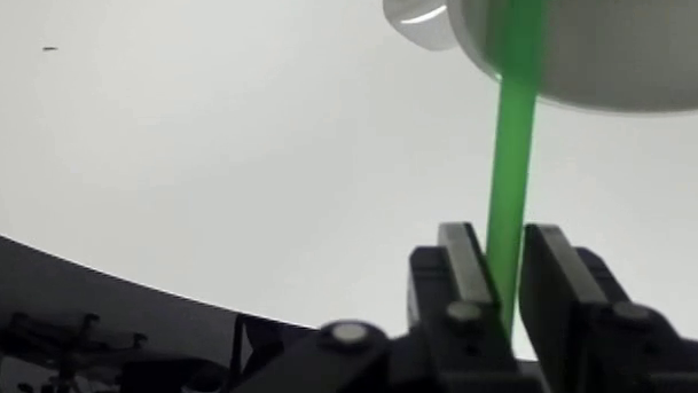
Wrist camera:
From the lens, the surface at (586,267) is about fifteen centimetres away.
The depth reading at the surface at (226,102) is thirty-nine centimetres.
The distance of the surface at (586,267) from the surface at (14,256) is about three hundred one centimetres.
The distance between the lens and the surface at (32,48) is thirty-six centimetres.
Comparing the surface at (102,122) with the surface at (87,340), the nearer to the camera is the surface at (102,122).
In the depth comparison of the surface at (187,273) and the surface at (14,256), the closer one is the surface at (187,273).
